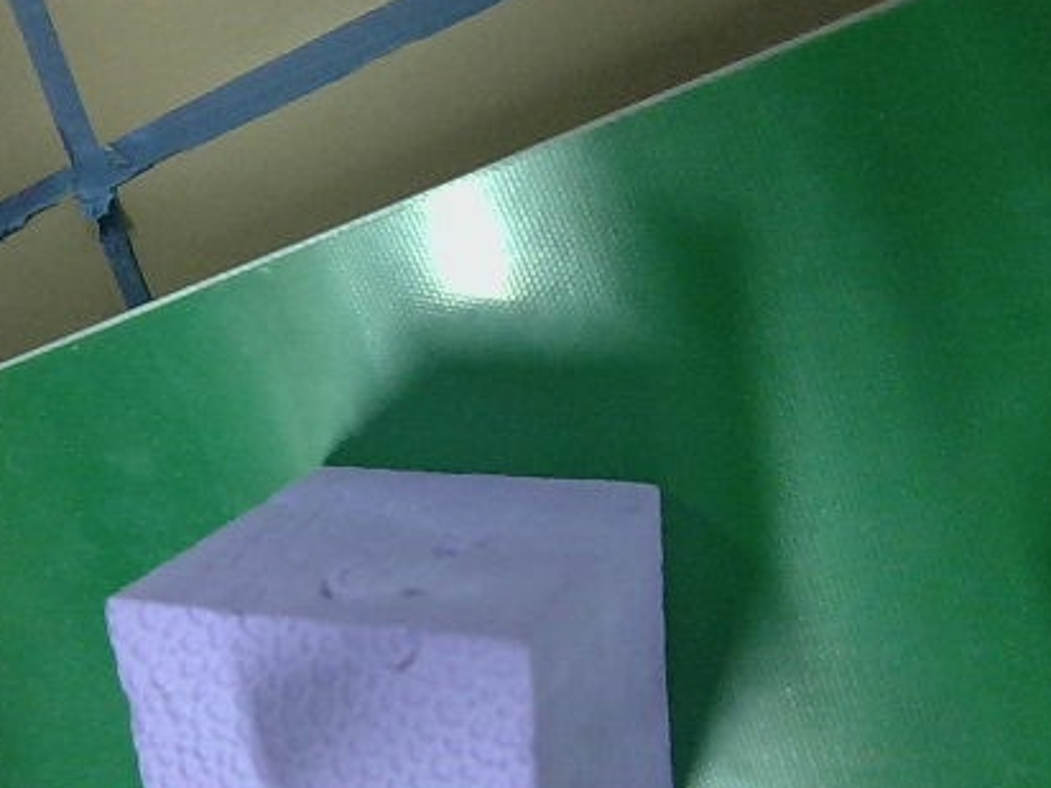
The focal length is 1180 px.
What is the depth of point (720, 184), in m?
0.164
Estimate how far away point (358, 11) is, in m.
0.254
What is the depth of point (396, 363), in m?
0.193
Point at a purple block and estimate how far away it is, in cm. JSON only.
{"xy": [406, 763], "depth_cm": 15.0}
